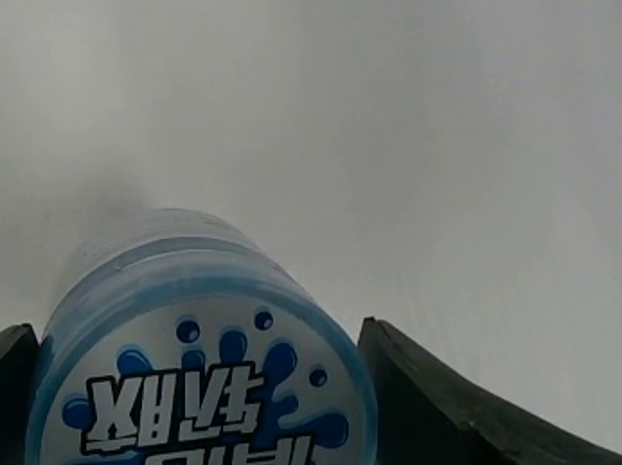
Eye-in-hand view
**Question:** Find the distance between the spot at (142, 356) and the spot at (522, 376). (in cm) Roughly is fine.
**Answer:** 20 cm.

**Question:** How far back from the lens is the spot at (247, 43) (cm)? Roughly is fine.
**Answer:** 25 cm.

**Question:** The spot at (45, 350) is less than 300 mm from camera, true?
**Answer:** Yes.

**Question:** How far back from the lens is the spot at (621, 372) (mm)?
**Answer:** 295 mm.

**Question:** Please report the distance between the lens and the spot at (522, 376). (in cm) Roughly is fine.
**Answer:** 28 cm.

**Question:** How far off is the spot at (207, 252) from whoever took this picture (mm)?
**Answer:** 123 mm.

